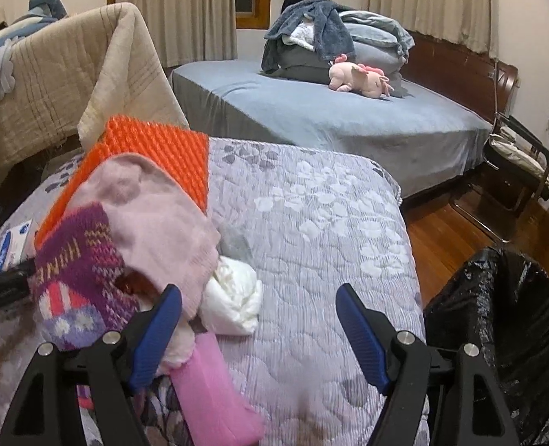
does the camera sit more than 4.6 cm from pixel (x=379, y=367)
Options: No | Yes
Yes
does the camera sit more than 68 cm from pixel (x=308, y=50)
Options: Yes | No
Yes
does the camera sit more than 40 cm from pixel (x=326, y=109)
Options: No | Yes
Yes
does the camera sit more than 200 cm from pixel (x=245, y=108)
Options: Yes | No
No
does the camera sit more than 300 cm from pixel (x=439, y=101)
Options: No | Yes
No
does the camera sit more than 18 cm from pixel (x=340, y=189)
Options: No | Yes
Yes
